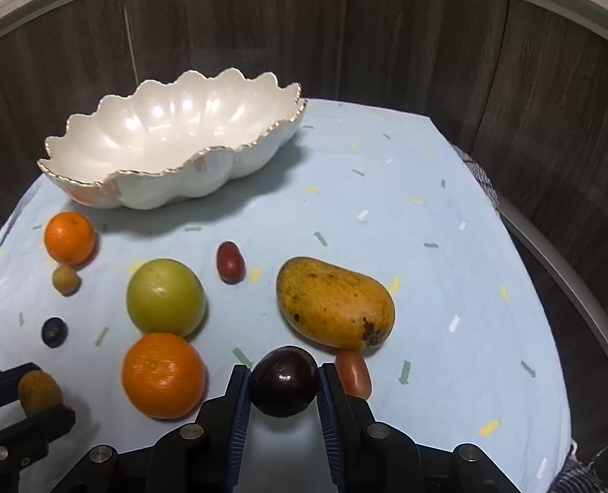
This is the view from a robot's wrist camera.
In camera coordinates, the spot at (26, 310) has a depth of 16.9 centimetres.
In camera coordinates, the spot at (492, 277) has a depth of 21.5 centimetres.
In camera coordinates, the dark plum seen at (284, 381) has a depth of 10.0 centimetres.
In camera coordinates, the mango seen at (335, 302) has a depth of 15.5 centimetres.
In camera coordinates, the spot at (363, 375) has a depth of 14.8 centimetres.
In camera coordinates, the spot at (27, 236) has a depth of 22.8 centimetres.
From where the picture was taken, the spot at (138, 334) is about 16.8 centimetres away.
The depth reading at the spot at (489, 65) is 33.1 centimetres.
